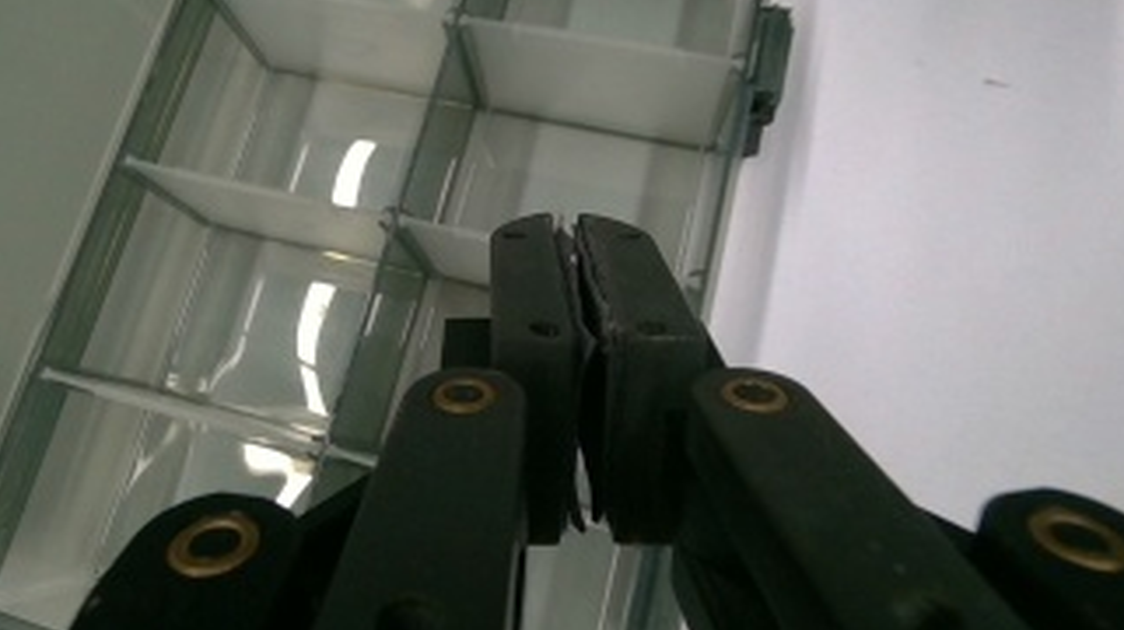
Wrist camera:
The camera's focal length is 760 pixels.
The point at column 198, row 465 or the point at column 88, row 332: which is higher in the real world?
point at column 88, row 332
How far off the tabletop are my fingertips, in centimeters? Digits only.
7.5
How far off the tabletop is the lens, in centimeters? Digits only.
18.7
